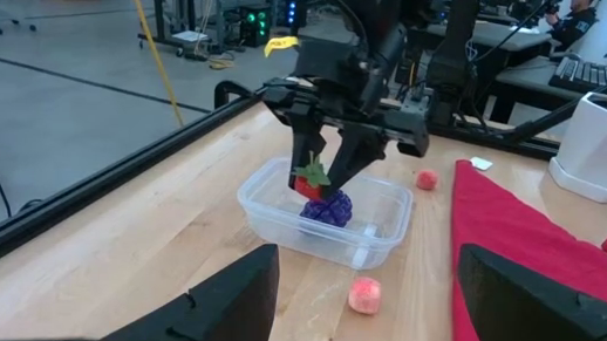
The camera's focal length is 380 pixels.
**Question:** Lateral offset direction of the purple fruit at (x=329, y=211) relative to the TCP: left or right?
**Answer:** left

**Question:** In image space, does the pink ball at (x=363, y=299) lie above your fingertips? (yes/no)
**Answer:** no

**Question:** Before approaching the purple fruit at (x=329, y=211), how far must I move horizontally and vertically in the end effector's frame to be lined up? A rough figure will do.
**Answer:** left: 1 in / down: 4 in

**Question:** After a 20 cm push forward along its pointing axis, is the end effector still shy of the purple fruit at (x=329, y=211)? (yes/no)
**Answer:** yes

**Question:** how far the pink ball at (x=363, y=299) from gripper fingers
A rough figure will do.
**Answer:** about 9 in

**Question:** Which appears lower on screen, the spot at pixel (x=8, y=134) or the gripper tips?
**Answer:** the gripper tips

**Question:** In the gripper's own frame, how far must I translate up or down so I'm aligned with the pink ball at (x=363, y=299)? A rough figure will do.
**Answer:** down: 5 in

